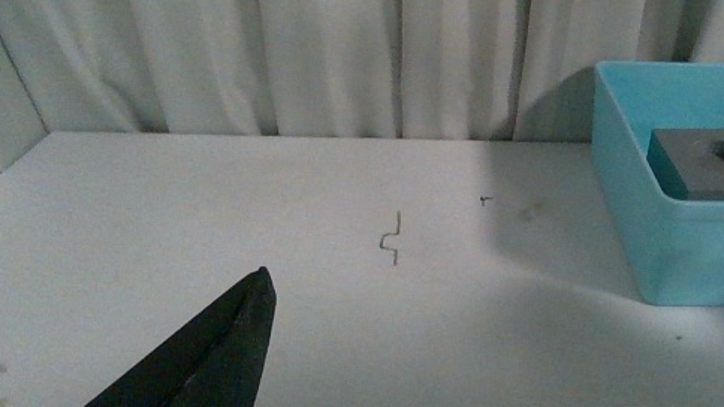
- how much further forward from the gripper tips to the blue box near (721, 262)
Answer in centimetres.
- approx. 24.3 centimetres
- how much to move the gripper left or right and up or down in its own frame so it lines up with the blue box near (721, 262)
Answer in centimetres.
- 18.1 centimetres right / 20.4 centimetres down
